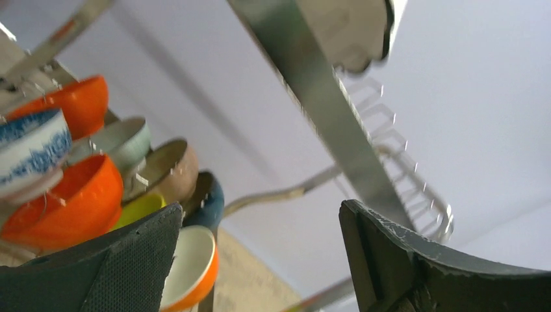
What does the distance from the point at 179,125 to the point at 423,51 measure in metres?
0.534

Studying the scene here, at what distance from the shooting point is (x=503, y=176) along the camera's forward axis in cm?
79.6

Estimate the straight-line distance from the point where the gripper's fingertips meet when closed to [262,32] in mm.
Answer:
99

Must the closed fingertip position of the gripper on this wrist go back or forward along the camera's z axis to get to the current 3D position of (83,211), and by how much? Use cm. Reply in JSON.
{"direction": "forward", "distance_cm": 10.7}

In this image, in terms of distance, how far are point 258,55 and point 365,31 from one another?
415mm

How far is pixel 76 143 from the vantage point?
35.4 centimetres

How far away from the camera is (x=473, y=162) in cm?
75.3

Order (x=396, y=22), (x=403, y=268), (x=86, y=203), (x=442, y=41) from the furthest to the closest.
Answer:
1. (x=442, y=41)
2. (x=86, y=203)
3. (x=396, y=22)
4. (x=403, y=268)

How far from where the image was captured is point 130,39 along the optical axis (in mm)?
497

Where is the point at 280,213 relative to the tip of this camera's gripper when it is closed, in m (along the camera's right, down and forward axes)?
(0.010, 0.124, 0.611)

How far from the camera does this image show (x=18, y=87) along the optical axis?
0.369 meters

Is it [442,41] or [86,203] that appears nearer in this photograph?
[86,203]

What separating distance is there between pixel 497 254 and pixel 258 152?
887mm

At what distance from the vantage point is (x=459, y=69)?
0.606 m

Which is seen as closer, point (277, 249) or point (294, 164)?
point (294, 164)

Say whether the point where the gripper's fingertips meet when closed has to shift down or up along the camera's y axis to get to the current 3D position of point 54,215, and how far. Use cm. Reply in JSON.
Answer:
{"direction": "down", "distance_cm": 2.4}

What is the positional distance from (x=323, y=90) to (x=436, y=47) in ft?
1.719

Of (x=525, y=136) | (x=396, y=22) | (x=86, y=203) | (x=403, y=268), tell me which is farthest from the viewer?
(x=525, y=136)

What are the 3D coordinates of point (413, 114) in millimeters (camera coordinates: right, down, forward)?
(316, -104, 655)

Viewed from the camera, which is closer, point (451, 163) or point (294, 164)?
point (294, 164)

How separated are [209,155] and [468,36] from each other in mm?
605

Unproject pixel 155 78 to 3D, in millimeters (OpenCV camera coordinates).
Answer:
(-240, -154, 537)

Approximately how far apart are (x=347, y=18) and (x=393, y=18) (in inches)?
1.00

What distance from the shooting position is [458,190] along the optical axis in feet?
2.635

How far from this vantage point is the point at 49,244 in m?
0.251

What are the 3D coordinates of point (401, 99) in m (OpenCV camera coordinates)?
(0.278, -0.134, 0.632)

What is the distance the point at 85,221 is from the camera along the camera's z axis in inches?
10.21
